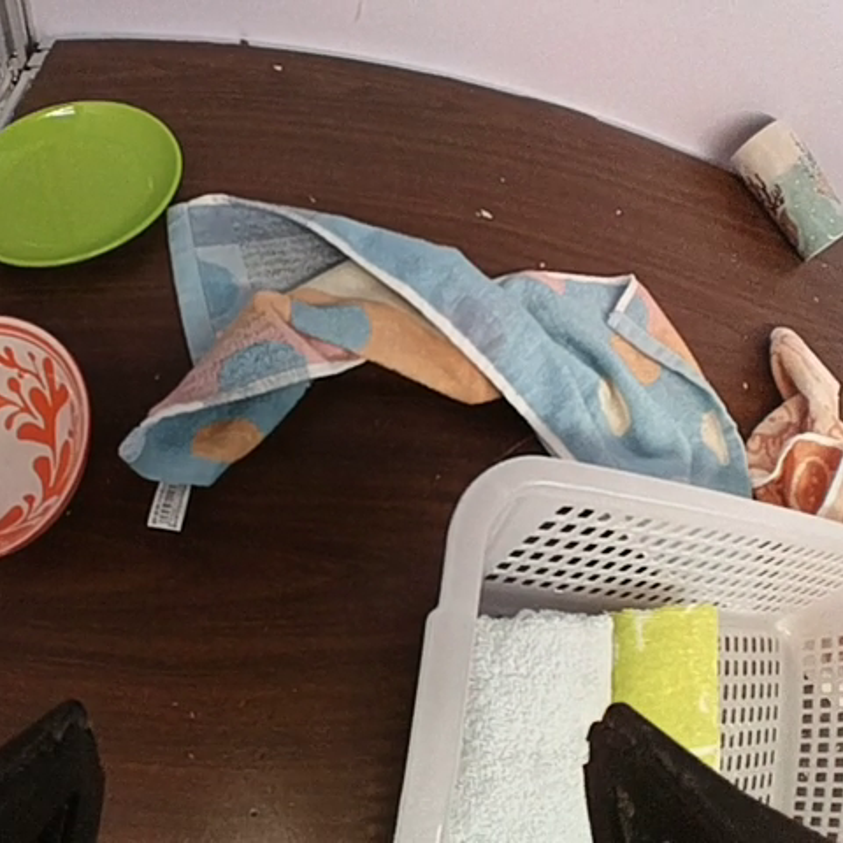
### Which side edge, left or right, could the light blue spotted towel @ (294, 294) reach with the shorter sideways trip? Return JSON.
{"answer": "left"}

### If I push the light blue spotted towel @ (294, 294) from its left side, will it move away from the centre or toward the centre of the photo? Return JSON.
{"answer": "toward the centre"}

